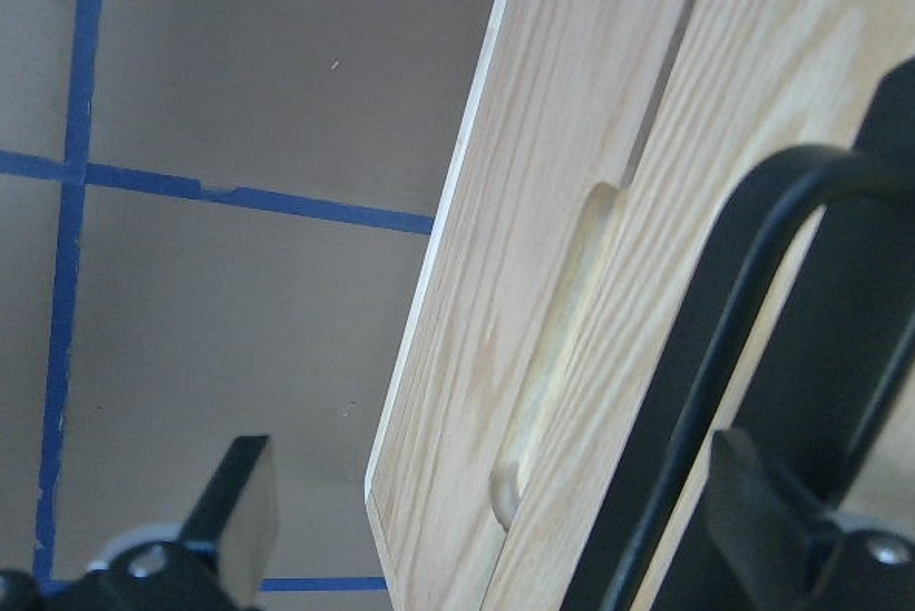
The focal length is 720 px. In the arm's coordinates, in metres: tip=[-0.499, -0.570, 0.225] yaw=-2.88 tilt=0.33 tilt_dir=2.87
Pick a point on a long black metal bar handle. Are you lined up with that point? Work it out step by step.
Long black metal bar handle: at (806, 178)
Where the gripper would land: (345, 200)
Error right in the picture ≈ 0.043 m
Error up in the picture ≈ 0.065 m
Picture right, in the arm's axes = (cos(yaw), sin(yaw)) = (cos(-2.88), sin(-2.88)) = (-0.966, -0.259)
Picture up, in the arm's axes = (-sin(yaw), cos(yaw)) = (0.259, -0.966)
Move = error right × picture right + error up × picture up = 0.043 × (-0.966, -0.259) + 0.065 × (0.259, -0.966) = (-0.025, -0.074) m
New position = tip + move = (-0.499, -0.570) + (-0.025, -0.074) = (-0.524, -0.644) m
Length of the move = √((-0.025)² + (-0.074)²) = 0.078 m
Lined up (within 0.02 m)? 0.078 ≥ 0.02, so no
